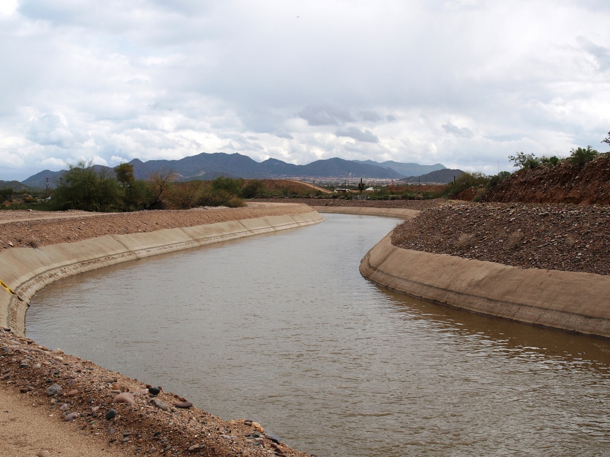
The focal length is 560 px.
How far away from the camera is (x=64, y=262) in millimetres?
25283

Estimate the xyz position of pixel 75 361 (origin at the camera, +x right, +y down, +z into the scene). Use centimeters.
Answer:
(-436, 253, 1058)

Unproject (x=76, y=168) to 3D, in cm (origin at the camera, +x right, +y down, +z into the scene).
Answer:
(-1984, -522, 4831)

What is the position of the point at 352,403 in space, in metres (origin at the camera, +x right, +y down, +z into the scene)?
(0.84, 3.11, 9.87)

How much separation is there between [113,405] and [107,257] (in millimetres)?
22560

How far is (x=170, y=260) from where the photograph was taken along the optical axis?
30.6m

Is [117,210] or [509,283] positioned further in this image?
[117,210]

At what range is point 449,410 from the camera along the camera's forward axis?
958 cm

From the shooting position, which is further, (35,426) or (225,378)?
(225,378)

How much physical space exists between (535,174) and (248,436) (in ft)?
86.5

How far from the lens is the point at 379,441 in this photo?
8415 millimetres

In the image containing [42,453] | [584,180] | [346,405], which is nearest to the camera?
[42,453]

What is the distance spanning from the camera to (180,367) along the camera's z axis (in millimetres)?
11828

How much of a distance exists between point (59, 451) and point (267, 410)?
383cm

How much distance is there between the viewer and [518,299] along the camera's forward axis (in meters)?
16.1

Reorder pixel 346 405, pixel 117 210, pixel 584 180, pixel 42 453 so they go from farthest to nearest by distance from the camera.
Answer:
pixel 117 210 > pixel 584 180 > pixel 346 405 > pixel 42 453

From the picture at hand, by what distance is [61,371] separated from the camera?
28.8 feet

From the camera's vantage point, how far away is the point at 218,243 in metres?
41.8

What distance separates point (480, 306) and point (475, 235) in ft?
17.0

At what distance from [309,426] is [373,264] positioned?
1686 cm

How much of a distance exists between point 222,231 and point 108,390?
37607 millimetres

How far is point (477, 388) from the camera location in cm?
1060

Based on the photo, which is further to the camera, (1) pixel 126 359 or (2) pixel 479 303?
(2) pixel 479 303
